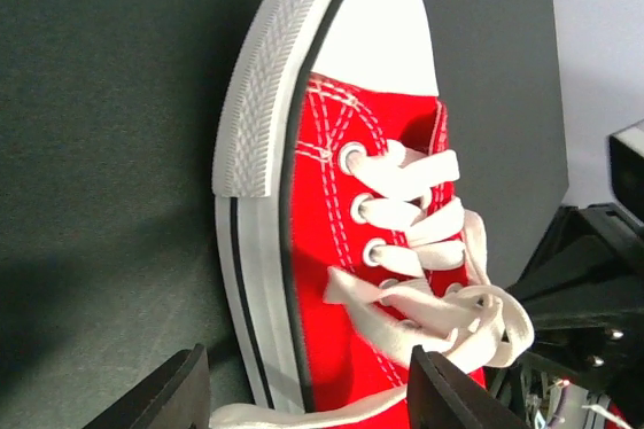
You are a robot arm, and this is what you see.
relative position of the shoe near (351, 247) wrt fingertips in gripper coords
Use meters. 0.013 m to the right; 0.003 m up; 0.051 m forward
